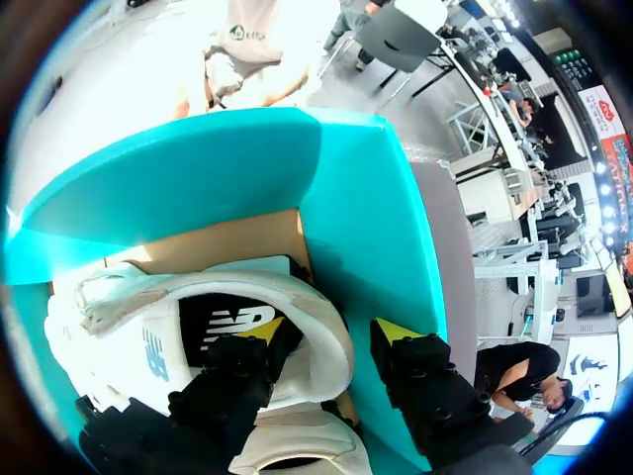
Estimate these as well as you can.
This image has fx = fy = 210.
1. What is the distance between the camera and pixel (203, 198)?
Approximately 100 millimetres.
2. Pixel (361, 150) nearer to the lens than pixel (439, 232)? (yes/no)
yes
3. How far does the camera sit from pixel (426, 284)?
Around 81 millimetres.
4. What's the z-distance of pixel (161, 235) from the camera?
130 millimetres.
